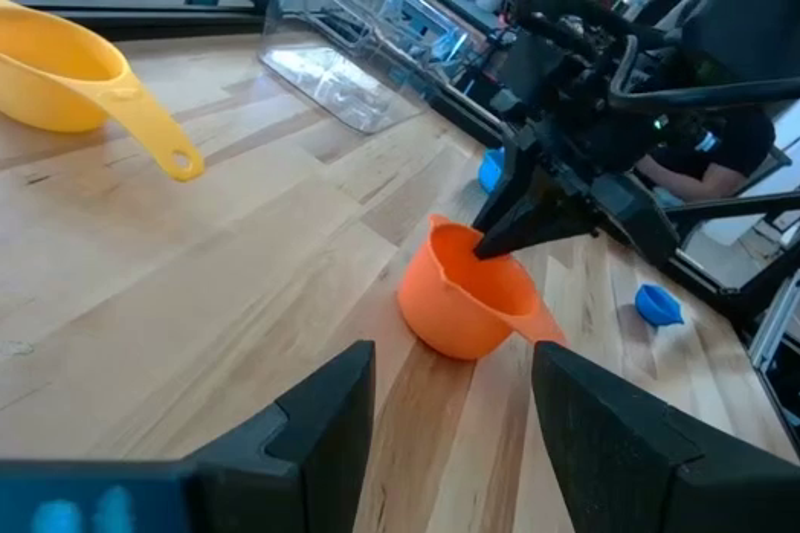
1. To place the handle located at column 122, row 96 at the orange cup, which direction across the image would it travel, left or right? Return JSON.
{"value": "right"}
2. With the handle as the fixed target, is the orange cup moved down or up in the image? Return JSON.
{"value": "up"}
